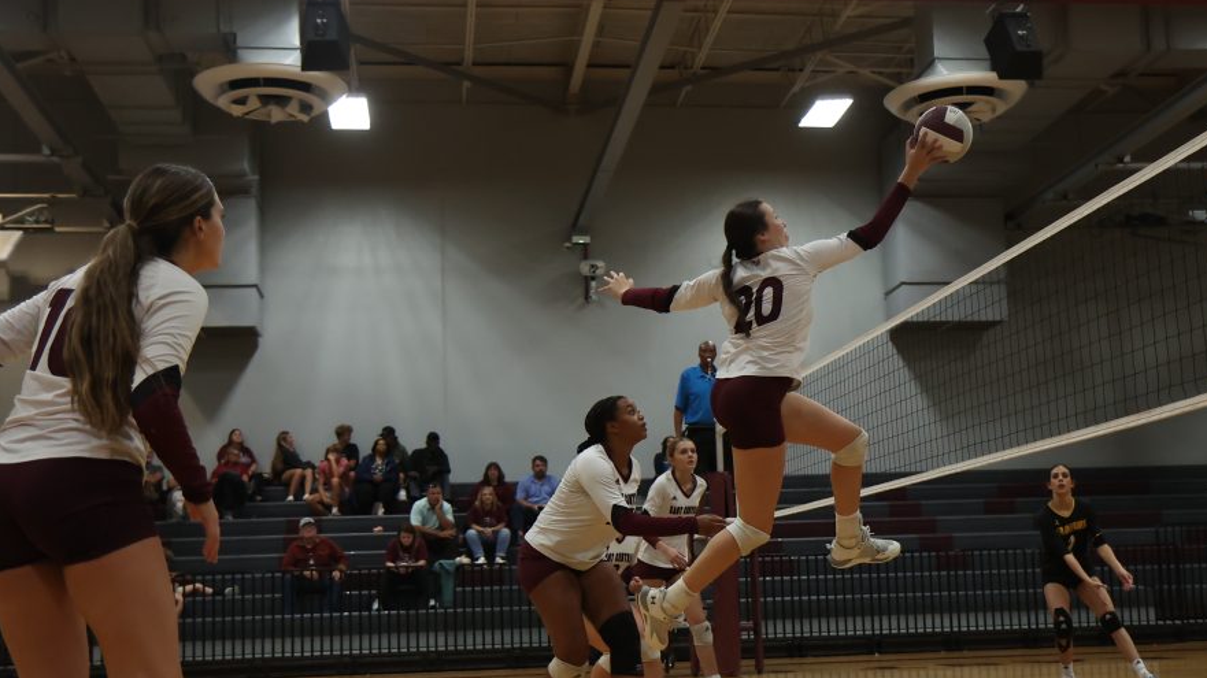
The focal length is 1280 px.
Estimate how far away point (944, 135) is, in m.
5.324
